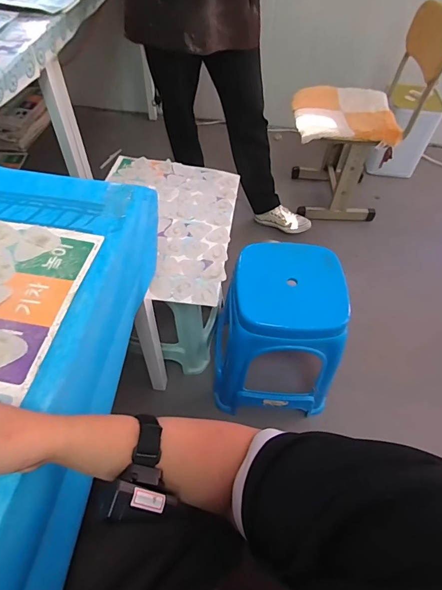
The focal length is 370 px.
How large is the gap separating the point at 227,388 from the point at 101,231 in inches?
26.72

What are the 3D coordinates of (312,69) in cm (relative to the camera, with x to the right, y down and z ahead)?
(43.9, -108.5, 177.6)

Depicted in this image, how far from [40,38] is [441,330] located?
1.717 metres

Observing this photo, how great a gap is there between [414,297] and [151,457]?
5.133ft

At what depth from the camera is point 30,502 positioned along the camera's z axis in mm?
353

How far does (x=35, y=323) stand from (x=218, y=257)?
0.539 meters

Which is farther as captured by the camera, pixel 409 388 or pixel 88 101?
pixel 88 101

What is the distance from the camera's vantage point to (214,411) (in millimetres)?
1217

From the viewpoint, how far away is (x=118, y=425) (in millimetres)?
360

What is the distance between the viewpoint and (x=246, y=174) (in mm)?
1512

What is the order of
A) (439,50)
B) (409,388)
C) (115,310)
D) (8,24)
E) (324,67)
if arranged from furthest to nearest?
(324,67) > (409,388) > (439,50) > (8,24) > (115,310)

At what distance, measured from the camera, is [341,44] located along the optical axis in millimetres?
1648

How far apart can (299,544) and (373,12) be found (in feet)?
6.299

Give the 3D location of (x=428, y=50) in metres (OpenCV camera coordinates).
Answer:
(0.682, -0.804, 1.208)

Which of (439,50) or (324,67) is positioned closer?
(439,50)

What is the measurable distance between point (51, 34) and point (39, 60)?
0.358 feet

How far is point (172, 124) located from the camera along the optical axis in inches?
54.94

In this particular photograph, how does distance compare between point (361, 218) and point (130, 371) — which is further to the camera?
point (361, 218)

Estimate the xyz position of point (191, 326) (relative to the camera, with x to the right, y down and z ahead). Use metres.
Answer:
(-0.084, 0.090, 1.053)

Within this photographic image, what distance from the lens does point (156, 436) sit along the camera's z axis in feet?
1.183

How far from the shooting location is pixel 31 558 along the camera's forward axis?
35.2 cm

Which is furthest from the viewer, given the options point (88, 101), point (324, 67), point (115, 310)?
point (88, 101)

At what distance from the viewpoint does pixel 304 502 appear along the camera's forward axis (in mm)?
279
